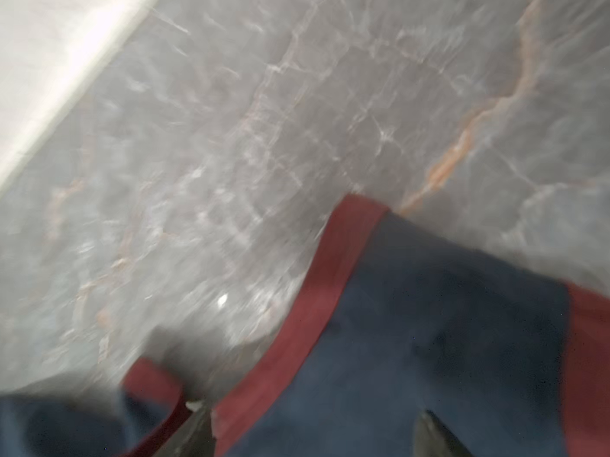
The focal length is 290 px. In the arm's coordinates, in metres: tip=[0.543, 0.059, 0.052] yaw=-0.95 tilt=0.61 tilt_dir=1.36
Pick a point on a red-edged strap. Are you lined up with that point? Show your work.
Red-edged strap: at (608, 340)
Spot straight below the gripper: (347, 376)
Gap right in the picture ≈ 0.084 m
Gap up in the picture ≈ 0.026 m
Picture right, in the arm's axes = (cos(yaw), sin(yaw)) = (cos(-0.95), sin(-0.95)) = (0.582, -0.813)
Picture up, in the arm's axes = (-sin(yaw), cos(yaw)) = (0.813, 0.582)
Move = gap right * picture right + gap up * picture up = 0.084 * (0.582, -0.813) + 0.026 * (0.813, 0.582) = (0.070, -0.053) m
Goal = tip + move = (0.543, 0.059) + (0.070, -0.053) = (0.613, 0.006) m
Distance to move = sqrt(0.070^2 + (-0.053)^2) = 0.088 m
Lined up (within 0.02 m)? 0.088 >= 0.02, so no
